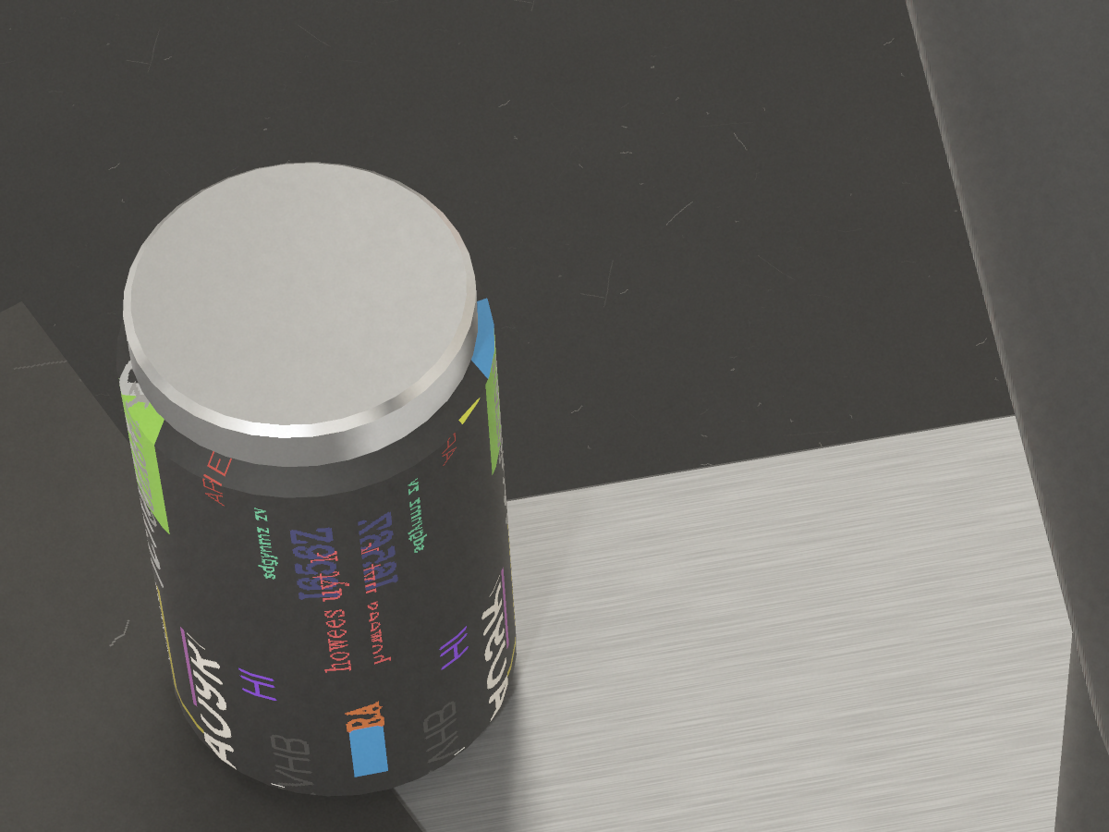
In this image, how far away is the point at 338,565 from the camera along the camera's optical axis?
3.472 feet

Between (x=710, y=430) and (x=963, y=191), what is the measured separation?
1.630 m

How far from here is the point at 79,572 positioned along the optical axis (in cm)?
118.8

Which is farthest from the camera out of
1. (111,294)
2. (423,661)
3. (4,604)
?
(111,294)

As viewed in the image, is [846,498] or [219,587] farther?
[846,498]

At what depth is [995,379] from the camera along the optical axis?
2.398 metres

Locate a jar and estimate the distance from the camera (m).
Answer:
[321,476], 1.036 m

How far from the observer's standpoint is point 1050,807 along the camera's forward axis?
3.727 ft

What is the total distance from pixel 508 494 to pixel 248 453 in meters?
1.333

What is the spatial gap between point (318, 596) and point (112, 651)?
121 millimetres

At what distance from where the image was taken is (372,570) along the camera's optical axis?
3.489ft

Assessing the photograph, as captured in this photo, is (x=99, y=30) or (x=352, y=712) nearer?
(x=352, y=712)

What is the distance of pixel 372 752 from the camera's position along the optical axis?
112.3cm

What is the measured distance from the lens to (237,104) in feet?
8.310

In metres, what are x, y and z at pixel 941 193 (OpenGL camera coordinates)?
(0.210, 0.121, -2.477)

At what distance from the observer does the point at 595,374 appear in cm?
240.9

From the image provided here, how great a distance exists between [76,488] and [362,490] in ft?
0.610

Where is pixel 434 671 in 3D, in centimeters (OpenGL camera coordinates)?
(-2.9, -6.2, -110.7)
